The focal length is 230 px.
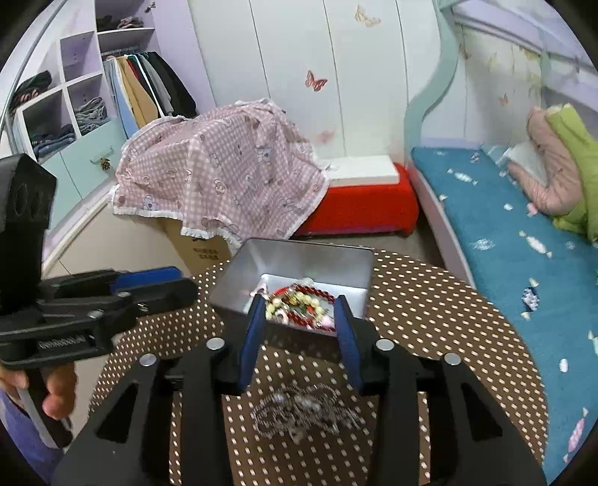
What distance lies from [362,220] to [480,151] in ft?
3.11

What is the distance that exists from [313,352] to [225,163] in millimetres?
732

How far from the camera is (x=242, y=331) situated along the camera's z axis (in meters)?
0.09

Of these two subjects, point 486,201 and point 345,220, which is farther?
point 345,220

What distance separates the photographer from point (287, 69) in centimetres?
101.4

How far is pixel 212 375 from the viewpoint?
6.1cm

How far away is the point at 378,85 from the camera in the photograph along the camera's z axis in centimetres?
99.8

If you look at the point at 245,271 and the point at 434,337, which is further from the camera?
the point at 245,271

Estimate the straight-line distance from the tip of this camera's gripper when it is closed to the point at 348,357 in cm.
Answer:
5.1

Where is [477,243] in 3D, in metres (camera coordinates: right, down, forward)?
(0.586, 0.001, 0.590)

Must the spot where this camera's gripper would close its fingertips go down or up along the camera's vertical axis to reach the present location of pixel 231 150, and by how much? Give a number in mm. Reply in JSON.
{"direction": "up", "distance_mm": 384}

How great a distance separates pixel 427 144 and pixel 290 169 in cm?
85.6

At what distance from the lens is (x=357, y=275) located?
241mm

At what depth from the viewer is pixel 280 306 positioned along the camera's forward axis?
0.806 feet

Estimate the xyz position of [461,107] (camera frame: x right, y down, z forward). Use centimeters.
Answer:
(96.8, -80.8, 93.5)

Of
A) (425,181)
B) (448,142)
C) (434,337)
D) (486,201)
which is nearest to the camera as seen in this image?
(434,337)

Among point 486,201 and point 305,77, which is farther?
point 305,77

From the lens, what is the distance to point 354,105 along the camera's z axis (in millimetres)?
1115

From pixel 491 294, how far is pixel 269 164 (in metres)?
1.01

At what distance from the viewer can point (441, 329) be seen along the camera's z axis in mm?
195

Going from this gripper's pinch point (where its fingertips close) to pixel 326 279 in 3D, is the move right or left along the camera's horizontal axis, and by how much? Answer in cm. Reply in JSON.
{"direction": "right", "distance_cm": 3.1}

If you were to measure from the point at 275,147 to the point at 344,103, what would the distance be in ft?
1.68

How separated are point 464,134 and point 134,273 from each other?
1.62 metres

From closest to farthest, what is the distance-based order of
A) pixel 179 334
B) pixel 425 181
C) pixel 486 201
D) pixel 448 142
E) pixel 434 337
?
pixel 434 337, pixel 179 334, pixel 486 201, pixel 425 181, pixel 448 142

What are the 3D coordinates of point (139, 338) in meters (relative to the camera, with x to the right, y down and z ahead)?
(-0.231, 0.137, 0.256)

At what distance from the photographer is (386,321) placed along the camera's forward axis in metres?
0.22

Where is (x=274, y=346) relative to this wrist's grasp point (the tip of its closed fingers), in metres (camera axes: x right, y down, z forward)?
(-0.025, 0.069, 0.090)
